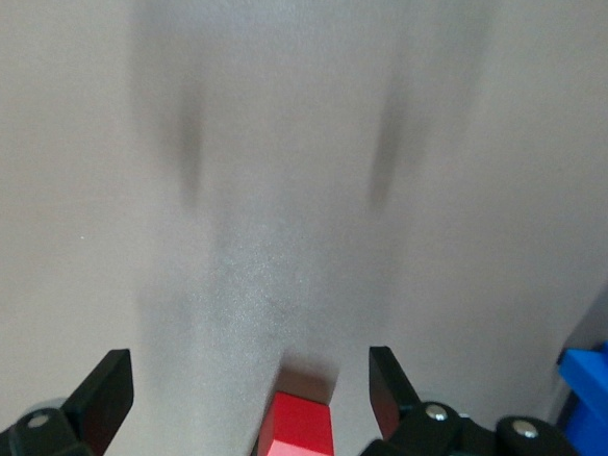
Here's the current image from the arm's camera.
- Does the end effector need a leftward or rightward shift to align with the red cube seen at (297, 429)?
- My answer: right.
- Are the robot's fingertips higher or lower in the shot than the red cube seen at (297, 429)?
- The robot's fingertips are higher in the shot.
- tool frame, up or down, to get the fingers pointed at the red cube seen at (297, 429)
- Move down.
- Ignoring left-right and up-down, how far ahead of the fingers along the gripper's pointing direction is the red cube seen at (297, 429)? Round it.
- That'd be 2 in.
